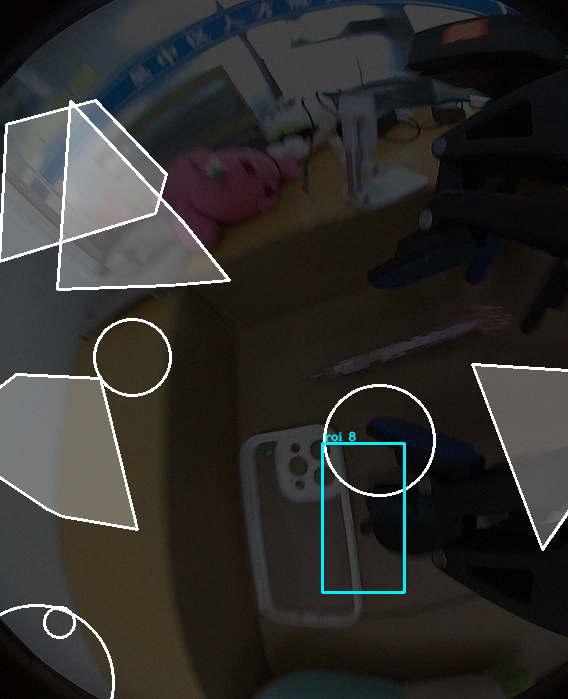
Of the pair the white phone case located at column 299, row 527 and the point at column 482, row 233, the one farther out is the white phone case located at column 299, row 527.
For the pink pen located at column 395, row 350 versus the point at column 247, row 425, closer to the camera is the pink pen located at column 395, row 350.
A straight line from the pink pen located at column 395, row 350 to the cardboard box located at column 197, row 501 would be 0.188 m long.
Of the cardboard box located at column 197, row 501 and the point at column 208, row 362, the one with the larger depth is the point at column 208, row 362.
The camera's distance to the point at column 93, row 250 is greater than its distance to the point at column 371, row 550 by 0.419 m.
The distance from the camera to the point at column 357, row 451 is 0.190 m.
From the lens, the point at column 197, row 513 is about 0.167 m away.
